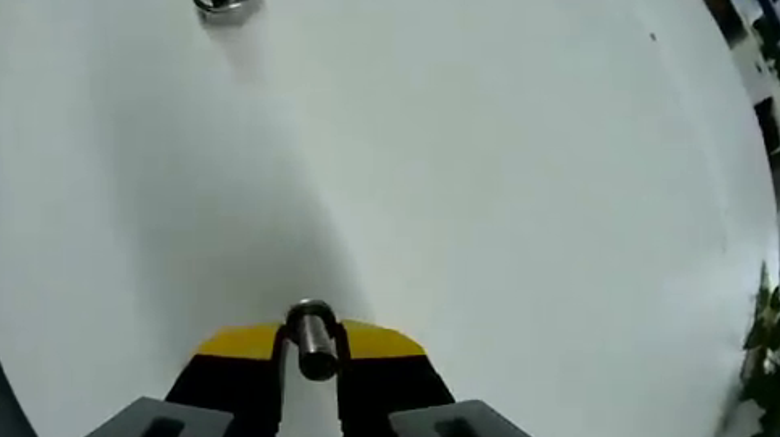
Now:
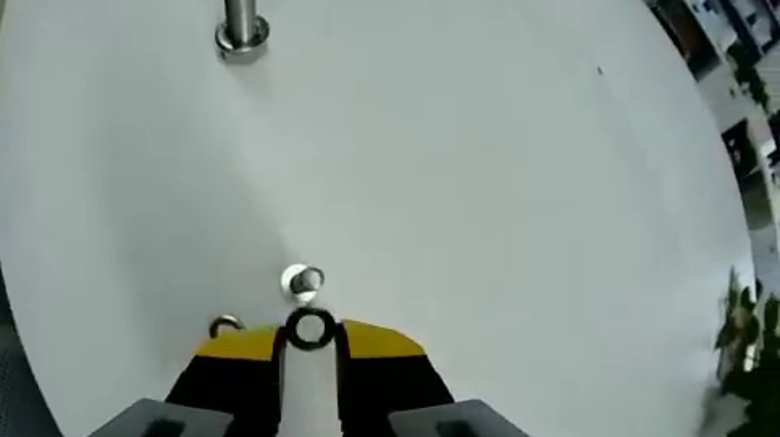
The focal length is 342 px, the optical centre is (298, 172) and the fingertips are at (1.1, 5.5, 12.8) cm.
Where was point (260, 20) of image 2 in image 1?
out of view
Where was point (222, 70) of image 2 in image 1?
[204, 34]
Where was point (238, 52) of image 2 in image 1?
[223, 10]
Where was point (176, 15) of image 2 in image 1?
out of view
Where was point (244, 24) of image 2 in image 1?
out of view
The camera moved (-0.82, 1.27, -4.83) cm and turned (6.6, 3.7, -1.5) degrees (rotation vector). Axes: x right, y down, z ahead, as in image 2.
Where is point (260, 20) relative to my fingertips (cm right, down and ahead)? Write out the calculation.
In image 1: out of view, so can't triangulate
Estimated depth ≈ 22.0 cm
Right of the camera ≈ -2.6 cm
Down from the camera ≈ -10.6 cm
Offset = (right, down, depth) - fingertips = (-2.6, -10.6, 22.0) - (1.1, 5.5, 12.8) = (-3.7, -16.1, 9.2) cm
Between the fingers? no
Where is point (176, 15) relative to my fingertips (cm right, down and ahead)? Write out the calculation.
In image 1: out of view, so can't triangulate
Estimated depth ≈ 24.0 cm
Right of the camera ≈ -9.7 cm
Down from the camera ≈ -12.6 cm
Offset = (right, down, depth) - fingertips = (-9.7, -12.6, 24.0) - (1.1, 5.5, 12.8) = (-10.8, -18.1, 11.2) cm
Between the fingers? no
